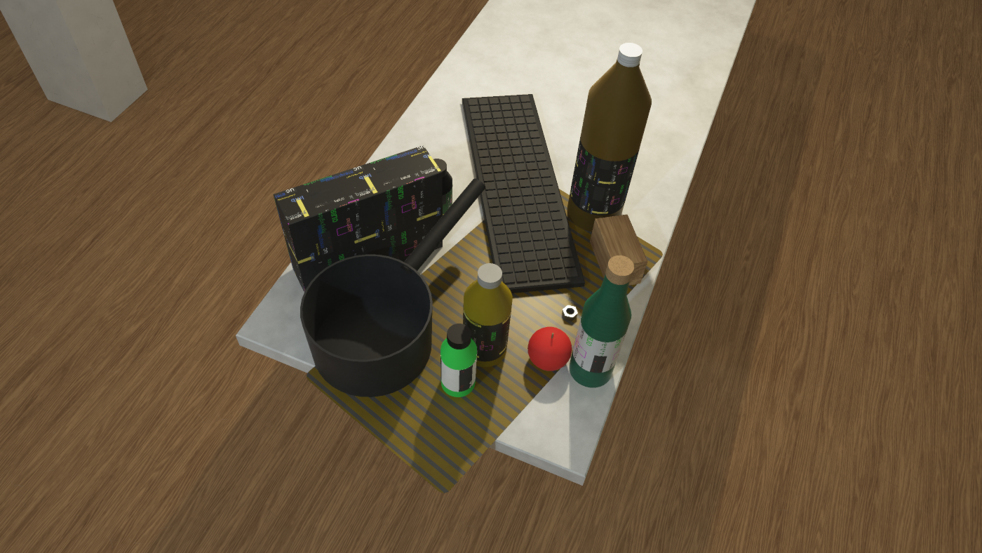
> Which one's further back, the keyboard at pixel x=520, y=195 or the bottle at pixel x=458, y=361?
That would be the keyboard.
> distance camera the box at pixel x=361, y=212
It's about 102 cm away.
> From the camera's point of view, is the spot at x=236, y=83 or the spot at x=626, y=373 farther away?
Looks like the spot at x=236, y=83.
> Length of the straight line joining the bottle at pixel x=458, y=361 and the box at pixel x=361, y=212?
Roughly 25 cm.
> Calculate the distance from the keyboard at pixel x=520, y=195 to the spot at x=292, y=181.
That's roughly 124 cm.
